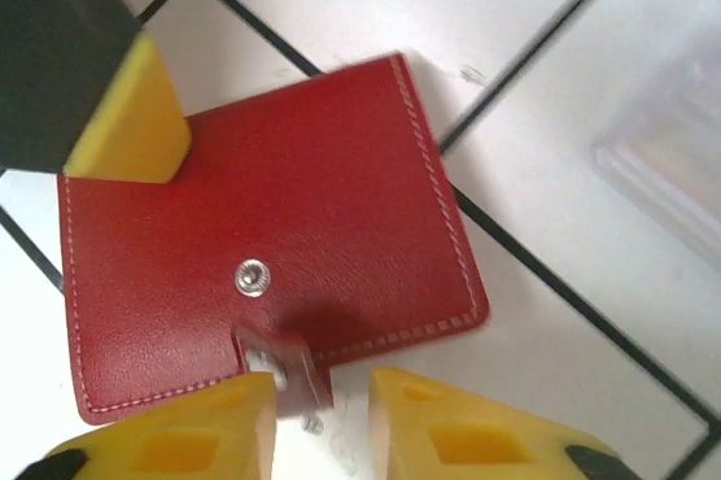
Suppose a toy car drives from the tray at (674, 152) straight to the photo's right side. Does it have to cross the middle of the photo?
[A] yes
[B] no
[B]
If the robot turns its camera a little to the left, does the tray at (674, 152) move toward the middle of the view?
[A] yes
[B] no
[B]
